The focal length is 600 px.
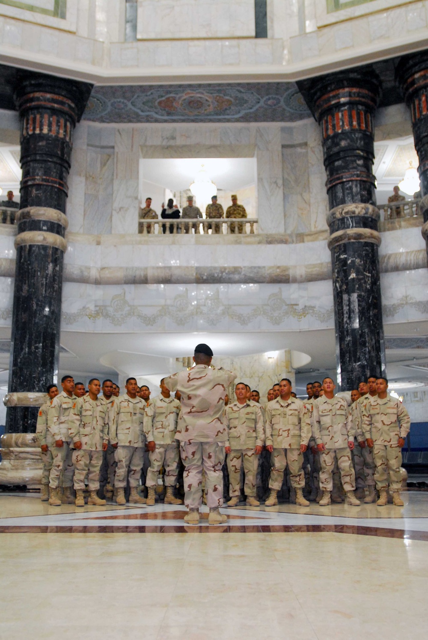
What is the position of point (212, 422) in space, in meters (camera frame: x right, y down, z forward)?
(-0.01, 0.92, 5.33)

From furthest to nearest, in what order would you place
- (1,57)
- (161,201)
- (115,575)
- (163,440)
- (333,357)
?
(161,201), (333,357), (1,57), (163,440), (115,575)

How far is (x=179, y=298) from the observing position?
1155 centimetres

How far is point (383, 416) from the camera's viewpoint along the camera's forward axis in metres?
7.30

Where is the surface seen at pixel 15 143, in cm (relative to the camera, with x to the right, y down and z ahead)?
(-421, -374, 1261)

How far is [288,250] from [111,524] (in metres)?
7.83

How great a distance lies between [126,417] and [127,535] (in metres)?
3.23

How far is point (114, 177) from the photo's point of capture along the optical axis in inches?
488

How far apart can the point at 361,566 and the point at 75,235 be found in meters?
9.68

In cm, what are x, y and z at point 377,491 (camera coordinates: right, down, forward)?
(203, 213, 741)

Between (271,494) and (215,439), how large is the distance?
6.57ft

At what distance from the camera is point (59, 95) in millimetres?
11203

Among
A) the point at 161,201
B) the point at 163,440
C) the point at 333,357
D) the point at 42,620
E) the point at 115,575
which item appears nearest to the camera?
the point at 42,620

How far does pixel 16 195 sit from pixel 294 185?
9.33m

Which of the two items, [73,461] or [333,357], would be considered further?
[333,357]

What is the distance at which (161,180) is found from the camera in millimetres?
16703

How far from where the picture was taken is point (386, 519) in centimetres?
542

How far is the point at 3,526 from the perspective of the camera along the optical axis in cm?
498

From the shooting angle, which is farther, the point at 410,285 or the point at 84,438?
the point at 410,285

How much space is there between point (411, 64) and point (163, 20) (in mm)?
4768

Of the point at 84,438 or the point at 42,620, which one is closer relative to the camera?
the point at 42,620

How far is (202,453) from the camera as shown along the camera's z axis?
541 cm

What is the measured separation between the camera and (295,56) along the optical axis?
11.0 m
